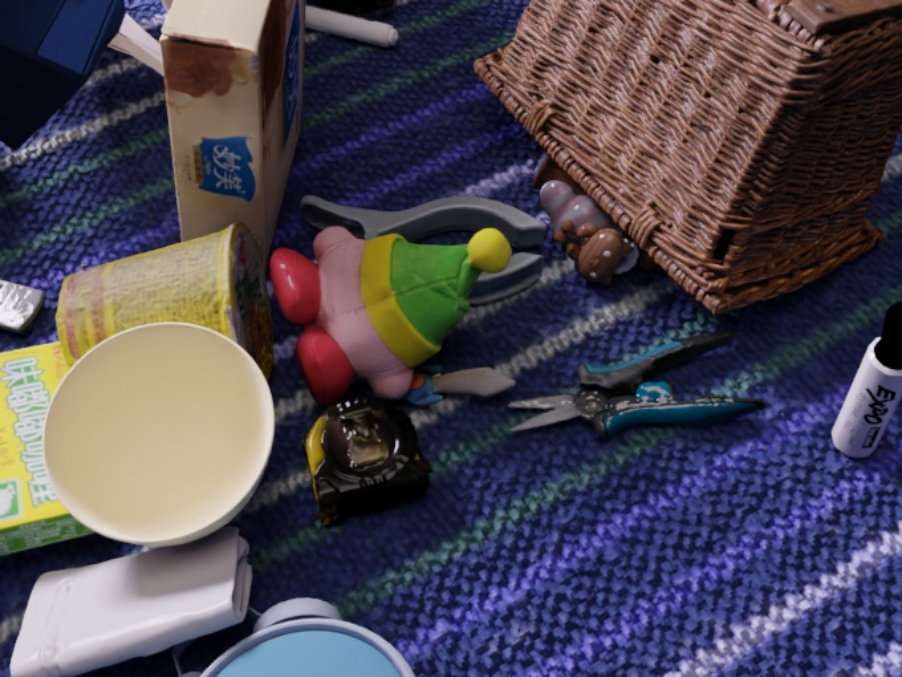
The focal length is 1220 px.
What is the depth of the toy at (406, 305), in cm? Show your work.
Edges: (269, 264), (509, 262)
True span ≈ 13.9 cm
Span in the image = √((509 - 269)² + (264 - 262)²) = 240 px
Depth = focal length · true span / span in the image = 1220 · 13.9 / 240 = 70.7 cm
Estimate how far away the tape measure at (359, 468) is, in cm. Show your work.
Edges: (309, 473), (418, 438)
True span ≈ 6.4 cm
Span in the image = √((418 - 309)² + (473 - 438)²) = 114 px
Depth = focal length · true span / span in the image = 1220 · 6.4 / 114 = 68.5 cm
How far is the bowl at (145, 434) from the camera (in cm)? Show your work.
Edges: (43, 434), (274, 434)
True span ≈ 12.3 cm
Span in the image = 274 - 43 = 231 px
Depth = focal length · true span / span in the image = 1220 · 12.3 / 231 = 65.0 cm
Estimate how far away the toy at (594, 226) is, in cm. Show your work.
Edges: (543, 157), (653, 267)
True span ≈ 9.9 cm
Span in the image = √((653 - 543)² + (267 - 157)²) = 156 px
Depth = focal length · true span / span in the image = 1220 · 9.9 / 156 = 77.4 cm
